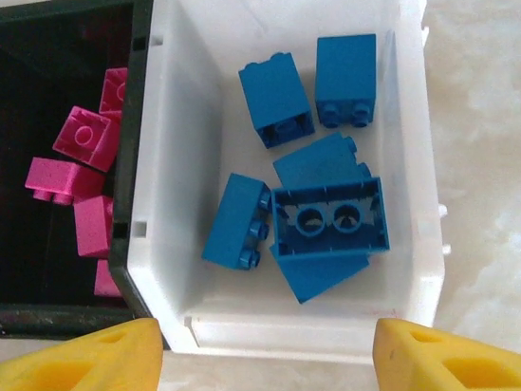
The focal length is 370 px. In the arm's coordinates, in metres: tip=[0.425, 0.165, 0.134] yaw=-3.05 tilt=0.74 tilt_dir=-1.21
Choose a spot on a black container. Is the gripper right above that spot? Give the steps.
Black container: at (19, 79)
Spot straight below the gripper: (308, 318)
Offset right in the image: about -0.176 m
Offset up in the image: about 0.142 m
Image right, in the arm's axes = (cos(yaw), sin(yaw)) = (cos(-3.05), sin(-3.05)) = (-0.996, -0.091)
Image up, in the arm's axes = (-sin(yaw), cos(yaw)) = (0.091, -0.996)
Move = offset right * image right + offset up * image up = -0.176 * (-0.996, -0.091) + 0.142 * (0.091, -0.996) = (0.188, -0.125) m
Goal = tip + move = (0.425, 0.165) + (0.188, -0.125) = (0.613, 0.040) m
Length of the move = sqrt(0.188^2 + (-0.125)^2) = 0.226 m
Lined up (within 0.02 m)? 0.226 >= 0.02, so no
